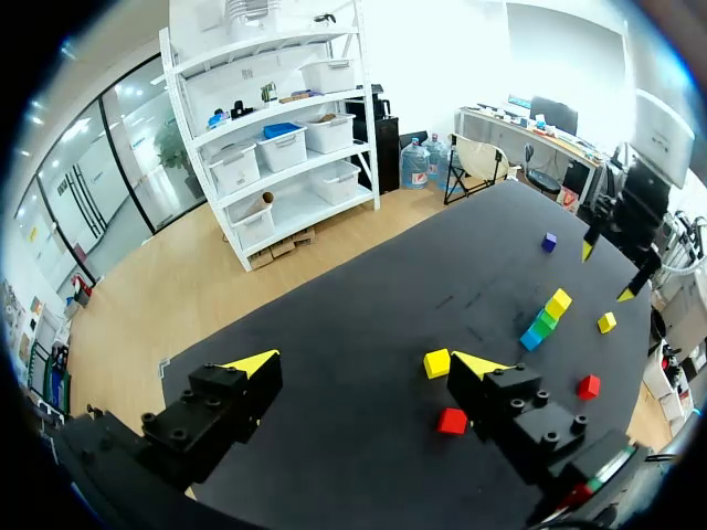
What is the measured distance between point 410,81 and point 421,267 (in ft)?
7.565

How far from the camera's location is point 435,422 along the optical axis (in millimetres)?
247

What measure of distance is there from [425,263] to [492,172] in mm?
1367

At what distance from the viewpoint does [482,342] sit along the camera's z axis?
31.6cm

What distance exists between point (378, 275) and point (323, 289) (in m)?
0.104

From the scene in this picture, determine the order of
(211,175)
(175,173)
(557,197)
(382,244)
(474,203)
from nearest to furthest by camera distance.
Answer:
(382,244) → (474,203) → (211,175) → (557,197) → (175,173)

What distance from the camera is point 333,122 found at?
1.218m

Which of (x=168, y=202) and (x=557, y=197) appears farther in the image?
(x=168, y=202)

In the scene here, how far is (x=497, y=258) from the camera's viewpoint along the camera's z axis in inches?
17.01

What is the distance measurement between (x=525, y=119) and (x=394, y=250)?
2438 mm

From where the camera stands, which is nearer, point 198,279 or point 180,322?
point 180,322

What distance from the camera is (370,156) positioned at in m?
1.524

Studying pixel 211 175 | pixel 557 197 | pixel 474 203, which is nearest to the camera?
pixel 474 203

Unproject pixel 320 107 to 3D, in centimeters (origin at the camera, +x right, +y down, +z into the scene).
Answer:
(-33.5, -126.3, 146.9)

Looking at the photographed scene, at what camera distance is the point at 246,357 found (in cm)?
32.6

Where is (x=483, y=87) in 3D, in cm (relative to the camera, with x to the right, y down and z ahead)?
(159.7, -244.1, 208.4)

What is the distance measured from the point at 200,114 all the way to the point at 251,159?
63.9 cm

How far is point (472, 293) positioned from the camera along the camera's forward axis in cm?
38.2

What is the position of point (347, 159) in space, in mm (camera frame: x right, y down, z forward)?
(-130, -867, 1680)

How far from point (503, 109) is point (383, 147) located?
162.6cm

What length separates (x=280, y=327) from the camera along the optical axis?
0.364 m

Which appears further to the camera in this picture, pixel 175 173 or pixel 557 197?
pixel 175 173

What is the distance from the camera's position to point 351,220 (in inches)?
69.39
